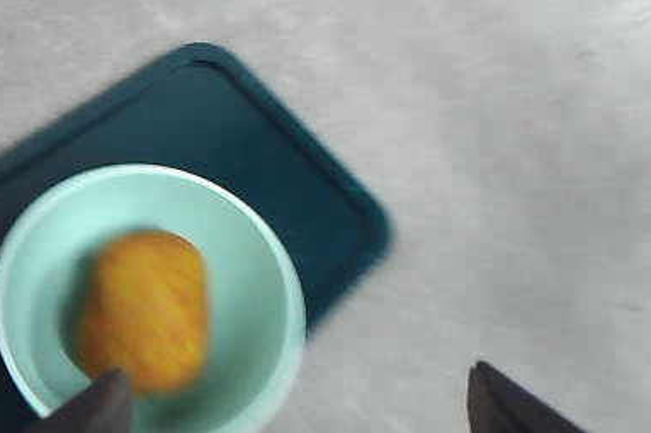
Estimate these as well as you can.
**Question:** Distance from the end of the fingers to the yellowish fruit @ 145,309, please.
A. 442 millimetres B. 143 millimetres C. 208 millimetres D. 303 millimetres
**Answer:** C. 208 millimetres

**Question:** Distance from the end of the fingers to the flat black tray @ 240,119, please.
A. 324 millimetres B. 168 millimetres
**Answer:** A. 324 millimetres

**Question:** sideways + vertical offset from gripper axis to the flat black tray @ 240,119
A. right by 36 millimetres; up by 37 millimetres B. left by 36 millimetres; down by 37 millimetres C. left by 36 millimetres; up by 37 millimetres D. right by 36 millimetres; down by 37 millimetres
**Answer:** B. left by 36 millimetres; down by 37 millimetres

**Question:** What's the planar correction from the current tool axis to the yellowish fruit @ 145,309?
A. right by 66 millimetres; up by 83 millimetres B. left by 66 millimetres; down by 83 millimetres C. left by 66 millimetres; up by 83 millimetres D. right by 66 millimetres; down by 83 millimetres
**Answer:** B. left by 66 millimetres; down by 83 millimetres

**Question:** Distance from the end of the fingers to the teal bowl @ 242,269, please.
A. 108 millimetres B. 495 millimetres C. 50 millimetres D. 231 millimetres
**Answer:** D. 231 millimetres

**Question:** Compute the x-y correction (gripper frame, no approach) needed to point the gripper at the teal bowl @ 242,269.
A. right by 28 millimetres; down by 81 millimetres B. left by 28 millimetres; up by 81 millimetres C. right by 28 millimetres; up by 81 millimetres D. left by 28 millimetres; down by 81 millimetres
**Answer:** D. left by 28 millimetres; down by 81 millimetres

